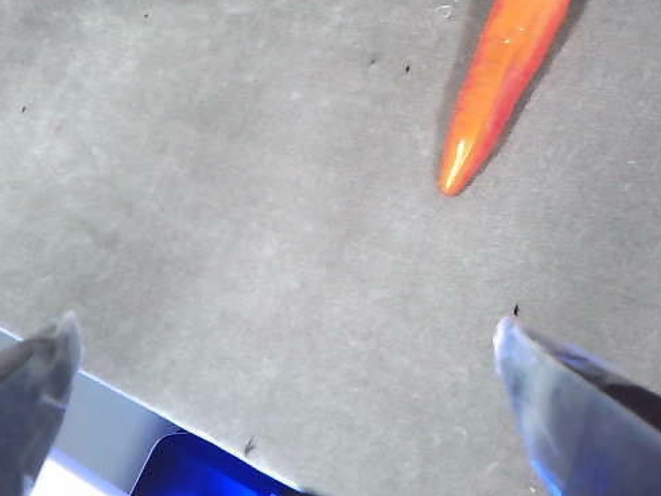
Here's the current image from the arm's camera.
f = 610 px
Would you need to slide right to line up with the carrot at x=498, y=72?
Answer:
Yep
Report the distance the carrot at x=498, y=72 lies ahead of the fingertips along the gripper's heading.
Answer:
Depth-wise, along the approach, the carrot at x=498, y=72 lies in front of the fingers by 0.226 m.
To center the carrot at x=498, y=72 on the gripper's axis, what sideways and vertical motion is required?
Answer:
Aligning the claw with the carrot at x=498, y=72 in gripper coordinates takes 0.114 m to the right and 0.026 m up.
